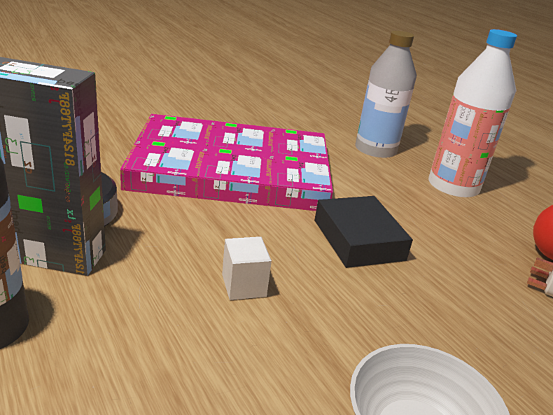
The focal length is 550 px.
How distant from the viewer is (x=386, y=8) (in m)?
1.710

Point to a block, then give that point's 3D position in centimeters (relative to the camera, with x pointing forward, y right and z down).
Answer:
(246, 268), at (46.7, -2.6, 5.2)

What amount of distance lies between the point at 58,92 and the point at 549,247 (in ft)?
1.622

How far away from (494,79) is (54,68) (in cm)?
46.8

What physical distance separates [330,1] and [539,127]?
950mm

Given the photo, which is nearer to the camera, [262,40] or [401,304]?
[401,304]

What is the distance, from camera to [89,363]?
40.7 centimetres

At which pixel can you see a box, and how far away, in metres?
(362, 231), 0.551 metres

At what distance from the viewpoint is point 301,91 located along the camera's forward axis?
0.968 m

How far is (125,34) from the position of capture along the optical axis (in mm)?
1139

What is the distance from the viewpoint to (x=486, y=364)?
452 mm

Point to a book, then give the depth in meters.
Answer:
(229, 163), 0.645 meters

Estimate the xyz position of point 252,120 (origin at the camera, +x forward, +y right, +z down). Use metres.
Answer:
(0.833, -0.037, -0.133)

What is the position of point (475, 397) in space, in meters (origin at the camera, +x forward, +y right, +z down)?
(0.392, 0.142, 0.136)

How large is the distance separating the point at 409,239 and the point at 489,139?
0.657 feet

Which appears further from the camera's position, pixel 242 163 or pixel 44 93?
pixel 242 163

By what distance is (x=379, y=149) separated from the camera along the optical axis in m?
0.765

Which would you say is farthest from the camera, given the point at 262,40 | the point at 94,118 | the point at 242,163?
the point at 262,40

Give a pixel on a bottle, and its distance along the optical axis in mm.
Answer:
(475, 119), 646 mm

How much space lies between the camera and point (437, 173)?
0.704 meters

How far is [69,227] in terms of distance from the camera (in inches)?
18.23
